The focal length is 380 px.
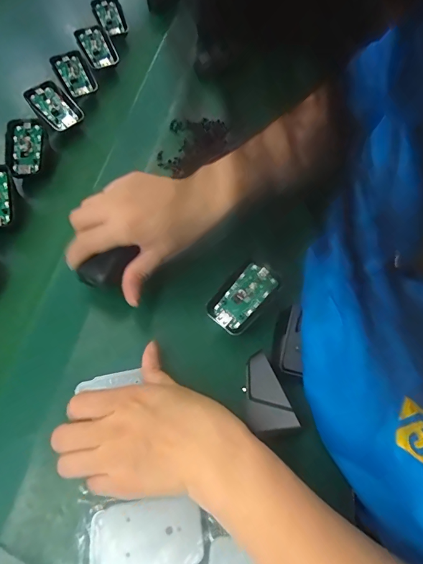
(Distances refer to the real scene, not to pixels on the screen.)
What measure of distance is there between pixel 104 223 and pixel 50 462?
195 millimetres

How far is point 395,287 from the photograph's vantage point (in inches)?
7.96

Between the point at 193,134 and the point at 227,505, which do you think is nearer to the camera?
the point at 227,505

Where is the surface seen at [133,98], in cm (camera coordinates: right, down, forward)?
(-11.3, -26.7, 54.5)

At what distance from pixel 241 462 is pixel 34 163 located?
0.387 m

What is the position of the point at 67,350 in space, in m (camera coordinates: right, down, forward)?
(-0.130, 0.062, 0.340)

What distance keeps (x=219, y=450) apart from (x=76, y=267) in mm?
197

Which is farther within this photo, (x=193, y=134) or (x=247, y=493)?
(x=193, y=134)

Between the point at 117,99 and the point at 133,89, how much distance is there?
0.116ft

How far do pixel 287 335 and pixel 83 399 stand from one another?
0.172 meters

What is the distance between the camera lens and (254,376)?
0.979 feet

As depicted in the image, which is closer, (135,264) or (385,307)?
(385,307)

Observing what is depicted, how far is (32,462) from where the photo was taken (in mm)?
292

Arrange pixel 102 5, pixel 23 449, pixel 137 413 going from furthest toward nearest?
1. pixel 102 5
2. pixel 23 449
3. pixel 137 413

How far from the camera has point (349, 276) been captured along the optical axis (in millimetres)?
232

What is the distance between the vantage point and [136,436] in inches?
9.81

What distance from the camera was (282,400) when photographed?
0.921 feet

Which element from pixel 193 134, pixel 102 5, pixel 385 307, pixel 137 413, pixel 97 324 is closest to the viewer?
pixel 385 307

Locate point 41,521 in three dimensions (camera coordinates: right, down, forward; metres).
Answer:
(-0.124, 0.175, 0.275)

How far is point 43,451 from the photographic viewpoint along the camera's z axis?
0.297 metres

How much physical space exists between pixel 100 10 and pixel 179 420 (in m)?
0.627

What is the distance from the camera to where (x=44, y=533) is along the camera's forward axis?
0.271m

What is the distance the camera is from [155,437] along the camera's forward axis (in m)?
0.247
